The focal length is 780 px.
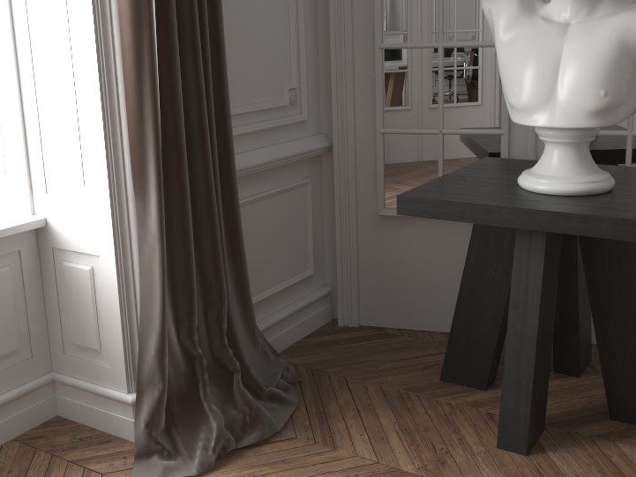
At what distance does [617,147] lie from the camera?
9.36 ft

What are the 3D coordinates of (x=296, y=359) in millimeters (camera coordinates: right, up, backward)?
(-81, -465, -3044)

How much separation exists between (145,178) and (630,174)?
1.56 metres

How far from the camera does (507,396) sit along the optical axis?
2348mm

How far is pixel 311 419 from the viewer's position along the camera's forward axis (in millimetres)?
2590

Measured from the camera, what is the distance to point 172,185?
91.5 inches

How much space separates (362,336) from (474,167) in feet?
2.94

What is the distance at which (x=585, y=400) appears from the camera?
2.64 meters

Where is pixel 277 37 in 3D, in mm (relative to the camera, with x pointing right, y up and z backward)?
(-153, 758, -2903)

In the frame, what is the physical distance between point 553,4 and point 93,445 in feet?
6.43

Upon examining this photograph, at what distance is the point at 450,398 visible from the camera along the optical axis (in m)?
2.69

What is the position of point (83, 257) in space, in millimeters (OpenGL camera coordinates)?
(-727, -56, -2438)

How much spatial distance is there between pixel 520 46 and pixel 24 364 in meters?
1.86

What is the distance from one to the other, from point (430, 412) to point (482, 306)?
39cm

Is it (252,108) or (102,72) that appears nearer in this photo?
(102,72)

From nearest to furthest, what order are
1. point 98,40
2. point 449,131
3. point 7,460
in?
point 98,40 < point 7,460 < point 449,131

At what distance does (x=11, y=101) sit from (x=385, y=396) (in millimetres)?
1563

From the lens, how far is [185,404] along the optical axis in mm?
2419

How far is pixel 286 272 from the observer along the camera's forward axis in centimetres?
313

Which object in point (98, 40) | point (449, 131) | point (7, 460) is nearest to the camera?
point (98, 40)

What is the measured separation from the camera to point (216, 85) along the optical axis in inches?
96.9

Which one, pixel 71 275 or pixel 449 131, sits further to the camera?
pixel 449 131
